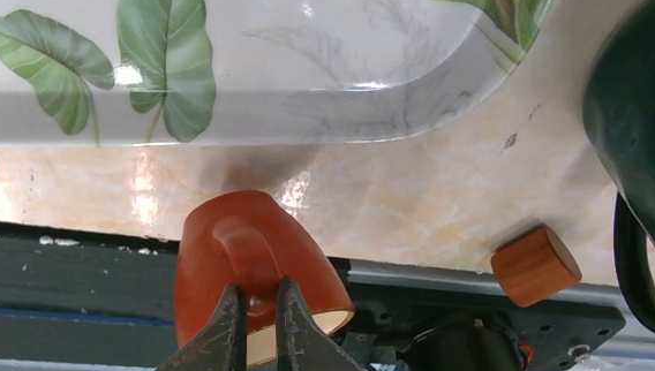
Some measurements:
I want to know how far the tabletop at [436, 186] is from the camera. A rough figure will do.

roughly 23cm

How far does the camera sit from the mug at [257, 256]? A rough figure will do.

roughly 14cm

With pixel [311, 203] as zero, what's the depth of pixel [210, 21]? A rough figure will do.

roughly -7cm

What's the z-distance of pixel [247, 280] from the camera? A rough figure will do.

roughly 14cm

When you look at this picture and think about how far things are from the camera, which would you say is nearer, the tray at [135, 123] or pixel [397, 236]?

the tray at [135, 123]

